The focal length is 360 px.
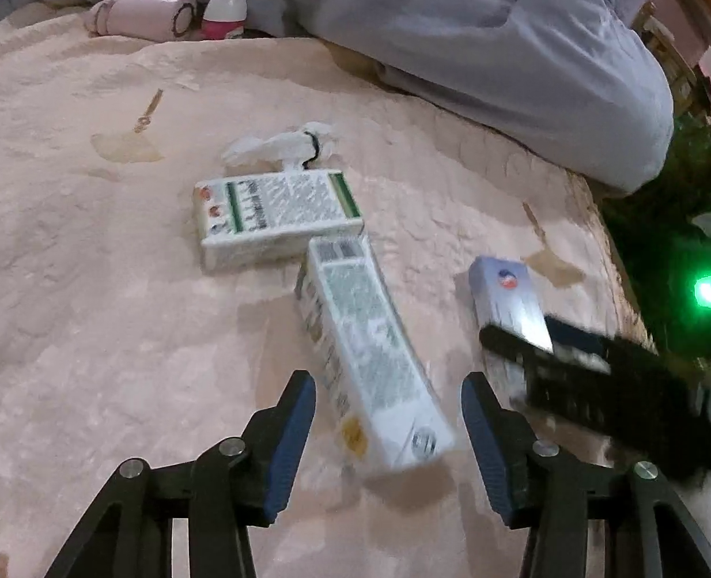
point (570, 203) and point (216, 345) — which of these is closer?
point (216, 345)

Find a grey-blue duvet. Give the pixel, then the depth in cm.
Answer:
(450, 22), 25.0 cm

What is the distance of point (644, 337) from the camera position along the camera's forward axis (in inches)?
10.47

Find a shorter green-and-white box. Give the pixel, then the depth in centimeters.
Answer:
[271, 213], 20.7 centimeters

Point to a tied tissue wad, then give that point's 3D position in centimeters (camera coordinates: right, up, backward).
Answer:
(283, 144), at (-5.4, 10.5, -24.1)

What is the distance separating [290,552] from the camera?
13.3 cm

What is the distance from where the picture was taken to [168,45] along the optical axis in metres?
0.264

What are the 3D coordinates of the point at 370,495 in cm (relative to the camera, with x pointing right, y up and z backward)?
(0.6, -10.6, -16.0)

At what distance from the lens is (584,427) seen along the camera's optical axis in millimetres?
136

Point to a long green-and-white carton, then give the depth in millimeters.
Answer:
(370, 357), 154 millimeters

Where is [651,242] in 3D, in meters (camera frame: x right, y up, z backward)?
(1.124, 0.188, -1.001)

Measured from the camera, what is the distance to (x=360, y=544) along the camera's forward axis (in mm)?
143

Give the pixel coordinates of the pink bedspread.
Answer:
[76,293]

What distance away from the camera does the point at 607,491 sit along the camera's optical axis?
0.057 m

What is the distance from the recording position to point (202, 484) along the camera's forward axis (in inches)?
2.57

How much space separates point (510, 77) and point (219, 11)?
1.013ft

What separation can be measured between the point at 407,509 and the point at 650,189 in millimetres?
1389

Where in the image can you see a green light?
[707,291]

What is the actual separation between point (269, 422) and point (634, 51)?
54.1cm

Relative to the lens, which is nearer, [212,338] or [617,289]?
[212,338]

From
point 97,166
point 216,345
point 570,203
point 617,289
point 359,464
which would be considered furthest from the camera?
point 570,203

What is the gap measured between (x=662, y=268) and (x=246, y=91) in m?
1.543

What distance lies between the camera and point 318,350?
0.180 metres
